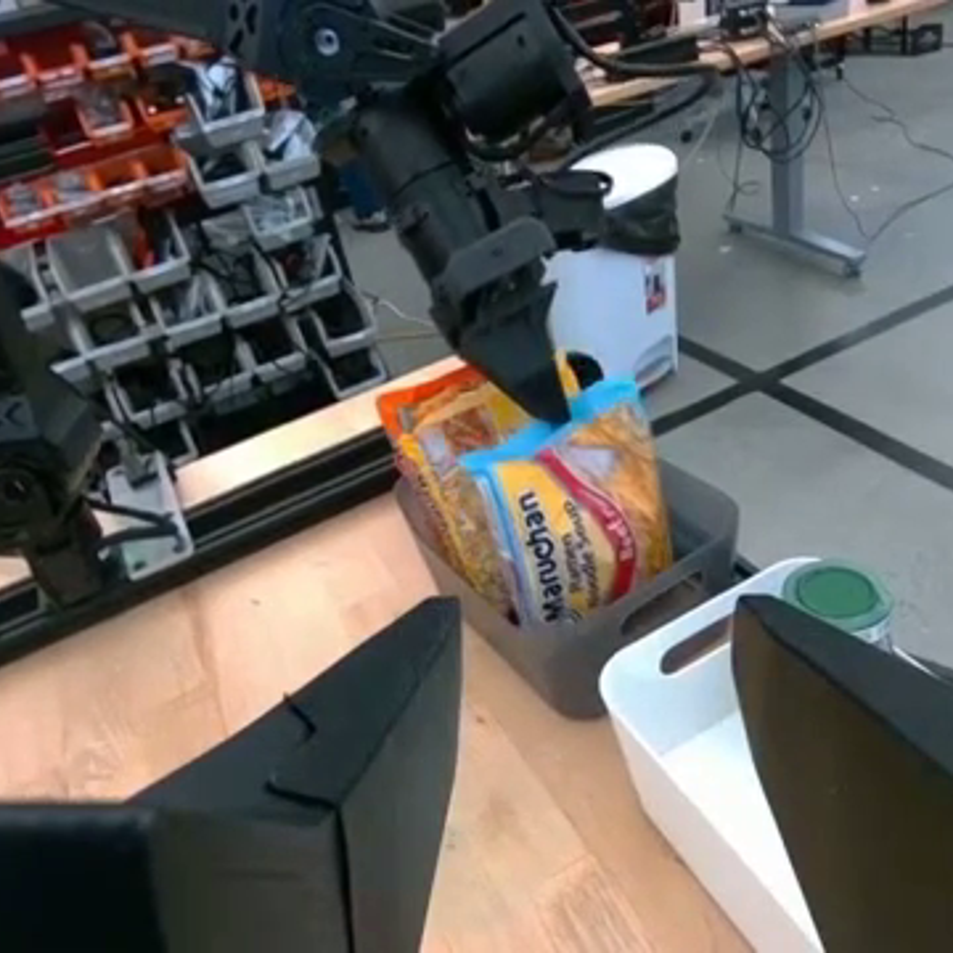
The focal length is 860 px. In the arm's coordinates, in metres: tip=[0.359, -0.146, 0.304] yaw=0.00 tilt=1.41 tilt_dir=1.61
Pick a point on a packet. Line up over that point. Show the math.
Packet: at (570, 480)
Spot straight below the gripper: below the image
Offset right in the image ≈ -0.015 m
Offset up in the image ≈ 0.331 m
Image right, in the arm's axes = (cos(yaw), sin(yaw)) = (cos(0.00), sin(0.00)) = (1.000, 0.000)
Image up, in the arm's axes = (-sin(yaw), cos(yaw)) = (0.000, 1.000)
Move = offset right · image right + offset up · image up = -0.015 · (1.000, 0.000) + 0.331 · (0.000, 1.000) = (-0.015, 0.331) m
Target = tip + move = (0.359, -0.146) + (-0.015, 0.331) = (0.344, 0.185) m
Distance to move = √((-0.015)² + 0.331²) = 0.331 m
Lined up already (within 0.02 m)? 0.331 ≥ 0.02, so no
